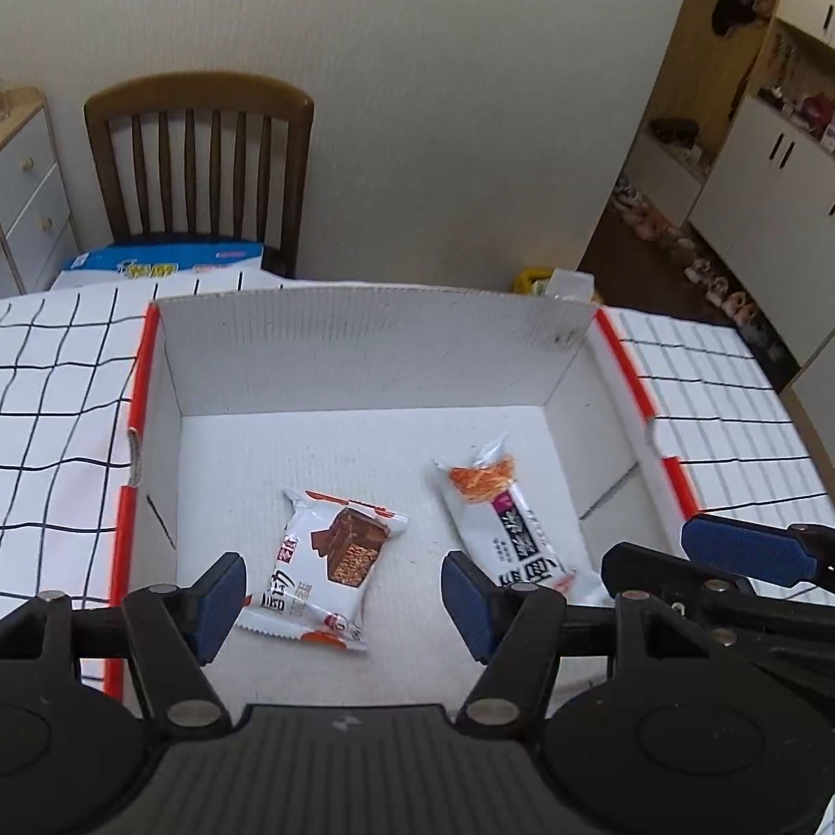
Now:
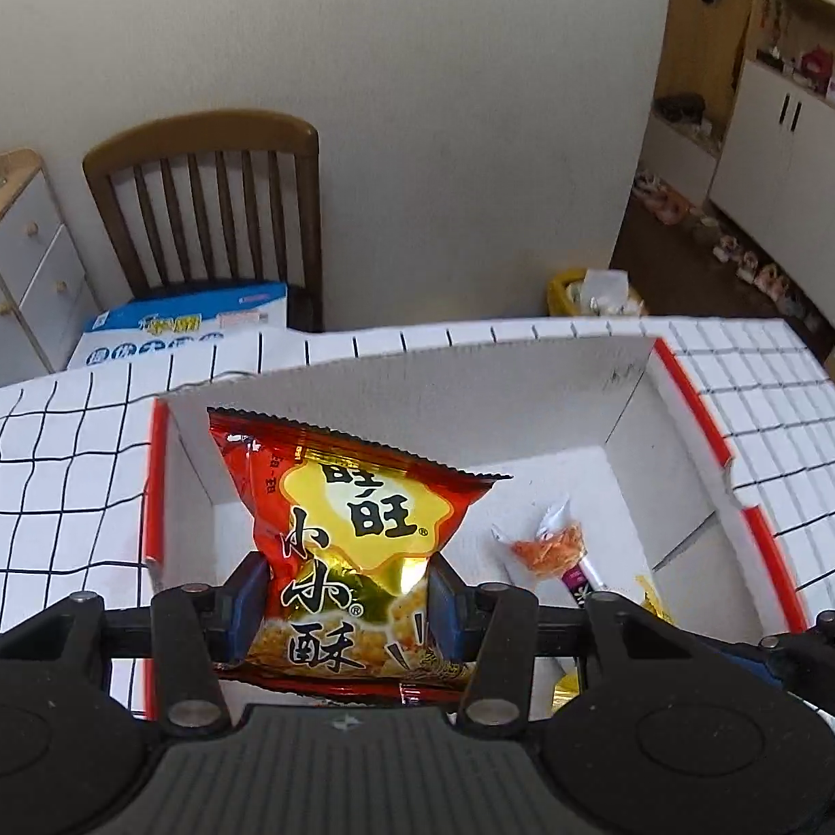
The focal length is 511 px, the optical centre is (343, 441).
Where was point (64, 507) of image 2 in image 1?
[41, 410]
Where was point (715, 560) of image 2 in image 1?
[636, 507]
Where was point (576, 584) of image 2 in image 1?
[504, 509]
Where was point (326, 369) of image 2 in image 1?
[303, 293]
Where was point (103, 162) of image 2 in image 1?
[104, 108]
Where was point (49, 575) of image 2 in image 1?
[20, 471]
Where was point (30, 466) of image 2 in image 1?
[12, 372]
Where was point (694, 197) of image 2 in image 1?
[674, 217]
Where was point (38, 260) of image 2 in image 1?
[29, 195]
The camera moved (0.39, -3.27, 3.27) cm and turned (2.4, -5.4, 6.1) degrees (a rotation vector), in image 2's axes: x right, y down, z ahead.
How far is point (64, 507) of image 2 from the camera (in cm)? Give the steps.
In image 1: (41, 410)
Lens distortion: too large to triangulate
Estimated depth ≈ 31.8 cm
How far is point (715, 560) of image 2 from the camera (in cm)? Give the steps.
In image 1: (636, 507)
Lens distortion: too large to triangulate
Estimated depth ≈ 20.9 cm
